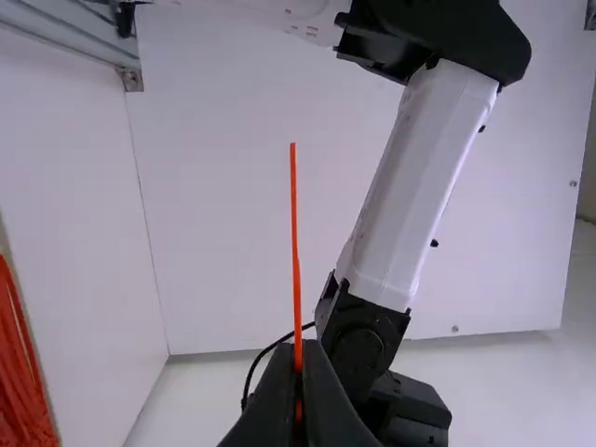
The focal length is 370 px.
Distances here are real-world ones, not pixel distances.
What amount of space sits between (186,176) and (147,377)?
1.430 feet

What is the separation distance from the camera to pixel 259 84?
74.6 cm

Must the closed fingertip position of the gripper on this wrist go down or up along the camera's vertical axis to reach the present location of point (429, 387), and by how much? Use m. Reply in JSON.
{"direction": "down", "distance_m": 0.108}

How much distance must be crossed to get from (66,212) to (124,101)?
0.312m

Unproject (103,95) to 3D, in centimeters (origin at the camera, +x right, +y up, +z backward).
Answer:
(-34.7, 23.5, -64.3)

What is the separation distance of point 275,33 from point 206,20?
13.7 centimetres

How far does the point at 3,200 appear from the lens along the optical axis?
1.316 ft

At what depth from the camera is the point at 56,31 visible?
18.26 inches

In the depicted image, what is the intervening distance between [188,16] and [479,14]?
64.3 centimetres

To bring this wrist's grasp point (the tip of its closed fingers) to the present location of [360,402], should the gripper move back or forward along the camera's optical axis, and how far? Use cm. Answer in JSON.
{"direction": "forward", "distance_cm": 17.8}

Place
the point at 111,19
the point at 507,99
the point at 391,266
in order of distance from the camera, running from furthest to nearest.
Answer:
the point at 507,99, the point at 111,19, the point at 391,266

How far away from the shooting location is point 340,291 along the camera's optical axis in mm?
269

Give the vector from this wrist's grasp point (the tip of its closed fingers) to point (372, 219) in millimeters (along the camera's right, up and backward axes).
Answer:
(54, 41, -175)

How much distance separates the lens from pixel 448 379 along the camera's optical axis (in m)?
0.799

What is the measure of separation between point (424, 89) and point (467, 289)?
752 mm

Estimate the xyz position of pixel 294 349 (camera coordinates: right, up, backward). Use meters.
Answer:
(-0.001, -0.028, -0.085)

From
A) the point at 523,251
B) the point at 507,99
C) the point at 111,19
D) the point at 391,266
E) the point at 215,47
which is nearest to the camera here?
the point at 391,266

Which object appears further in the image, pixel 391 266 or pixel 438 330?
pixel 438 330

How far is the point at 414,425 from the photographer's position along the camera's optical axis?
29.3 cm

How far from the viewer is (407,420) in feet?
0.962

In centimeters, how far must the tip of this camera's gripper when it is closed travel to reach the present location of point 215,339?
86.0

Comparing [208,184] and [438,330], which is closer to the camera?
[208,184]

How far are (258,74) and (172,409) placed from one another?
71.6 cm

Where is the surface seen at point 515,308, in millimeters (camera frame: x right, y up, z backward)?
(542, -203, -909)

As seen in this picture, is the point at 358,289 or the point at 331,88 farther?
the point at 331,88

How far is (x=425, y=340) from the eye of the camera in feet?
3.075

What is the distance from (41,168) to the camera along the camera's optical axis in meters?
0.467
